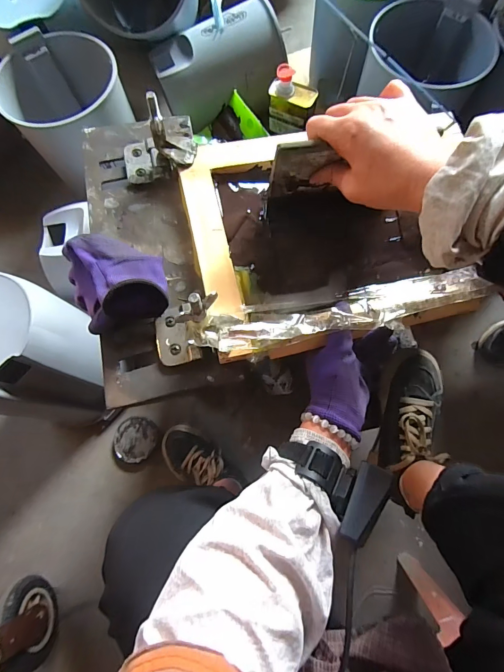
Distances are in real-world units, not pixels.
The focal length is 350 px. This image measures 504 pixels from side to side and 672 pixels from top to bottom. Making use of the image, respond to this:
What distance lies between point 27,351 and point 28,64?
679 mm

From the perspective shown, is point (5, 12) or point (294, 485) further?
point (5, 12)

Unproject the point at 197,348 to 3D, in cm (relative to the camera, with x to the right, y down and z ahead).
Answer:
(-5.6, 1.3, 35.3)

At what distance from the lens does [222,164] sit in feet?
1.333

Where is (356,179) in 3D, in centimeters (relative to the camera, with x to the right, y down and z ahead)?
(9.3, -14.0, 30.7)

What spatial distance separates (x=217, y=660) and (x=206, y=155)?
45.9cm

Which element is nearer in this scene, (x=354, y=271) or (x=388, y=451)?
(x=354, y=271)

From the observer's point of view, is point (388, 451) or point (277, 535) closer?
point (277, 535)

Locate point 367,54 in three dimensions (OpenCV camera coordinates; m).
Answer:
(0.263, -0.640, 0.777)

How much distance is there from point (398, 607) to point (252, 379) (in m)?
0.575

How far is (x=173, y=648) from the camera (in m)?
0.231

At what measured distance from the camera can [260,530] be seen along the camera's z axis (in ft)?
0.945

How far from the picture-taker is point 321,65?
99.7 cm

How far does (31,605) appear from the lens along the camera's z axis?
698 mm

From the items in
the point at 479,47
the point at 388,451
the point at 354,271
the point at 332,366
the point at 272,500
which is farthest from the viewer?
the point at 479,47

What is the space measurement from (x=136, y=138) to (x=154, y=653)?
20.48 inches

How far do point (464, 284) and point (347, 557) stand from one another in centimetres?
30.1

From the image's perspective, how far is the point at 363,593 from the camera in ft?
2.481

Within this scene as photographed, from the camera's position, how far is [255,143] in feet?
1.370

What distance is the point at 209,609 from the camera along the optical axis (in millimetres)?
250

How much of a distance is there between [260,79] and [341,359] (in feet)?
2.897

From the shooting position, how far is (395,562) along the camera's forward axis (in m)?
0.755

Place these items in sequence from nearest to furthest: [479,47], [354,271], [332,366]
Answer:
[332,366] < [354,271] < [479,47]
